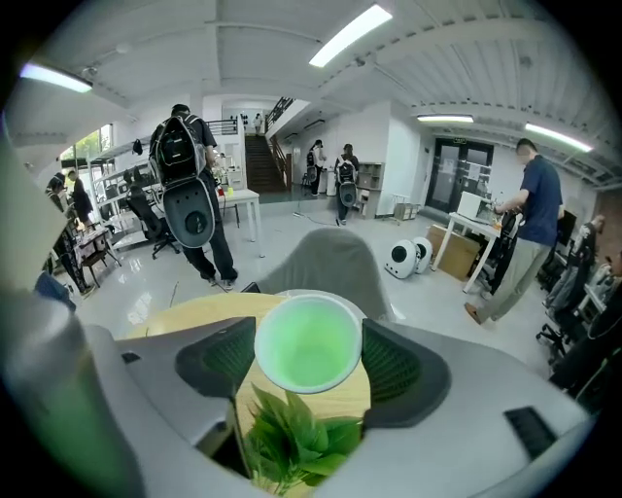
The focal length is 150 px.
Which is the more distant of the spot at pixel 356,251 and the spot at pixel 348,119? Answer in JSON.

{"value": "spot at pixel 348,119"}

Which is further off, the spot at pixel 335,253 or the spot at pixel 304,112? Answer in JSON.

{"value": "spot at pixel 304,112"}

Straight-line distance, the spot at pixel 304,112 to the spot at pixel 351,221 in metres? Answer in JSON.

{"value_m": 3.4}

